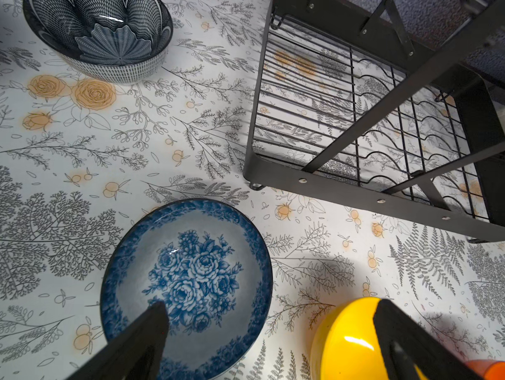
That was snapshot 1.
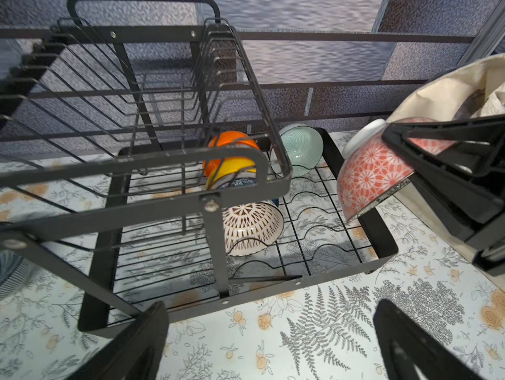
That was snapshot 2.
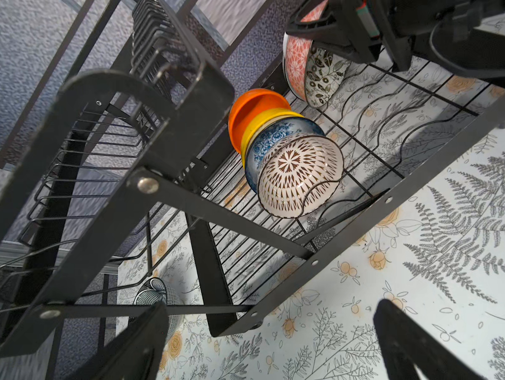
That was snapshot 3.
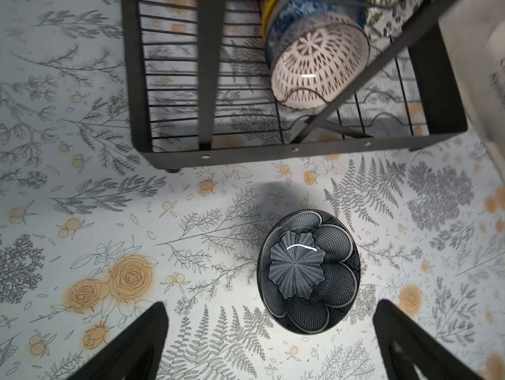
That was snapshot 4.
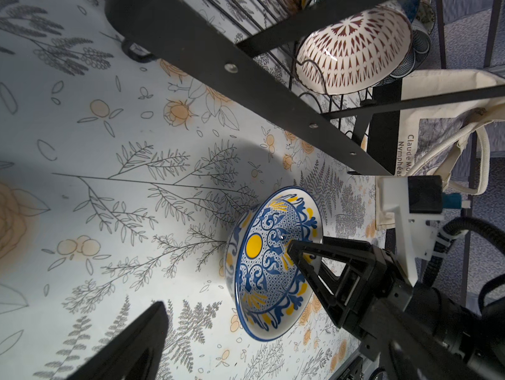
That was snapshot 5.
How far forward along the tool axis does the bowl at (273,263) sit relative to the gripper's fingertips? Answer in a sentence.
Along where the gripper points, the separation between its tips and the bowl at (273,263) is 11 centimetres.
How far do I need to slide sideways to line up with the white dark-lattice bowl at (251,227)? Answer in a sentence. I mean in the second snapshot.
Measured sideways from the fingers, the position of the white dark-lattice bowl at (251,227) is 3 centimetres left.
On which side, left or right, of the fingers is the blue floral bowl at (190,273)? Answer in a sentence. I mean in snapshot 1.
Relative to the end effector, the blue floral bowl at (190,273) falls on the left.
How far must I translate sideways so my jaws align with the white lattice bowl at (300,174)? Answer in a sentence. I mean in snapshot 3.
I need to move sideways to line up with the white lattice bowl at (300,174), and the move is 5 centimetres right.
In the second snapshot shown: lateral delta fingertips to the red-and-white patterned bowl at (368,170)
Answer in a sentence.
The sideways correction needed to align the end effector with the red-and-white patterned bowl at (368,170) is 7 centimetres right.
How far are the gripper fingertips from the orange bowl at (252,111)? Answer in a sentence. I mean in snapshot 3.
The straight-line distance between the gripper tips and the orange bowl at (252,111) is 27 centimetres.
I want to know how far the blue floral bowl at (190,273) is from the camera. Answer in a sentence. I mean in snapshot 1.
The photo places the blue floral bowl at (190,273) at a depth of 20 centimetres.
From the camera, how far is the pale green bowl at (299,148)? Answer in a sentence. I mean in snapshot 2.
The distance between the lens and the pale green bowl at (299,148) is 43 centimetres.
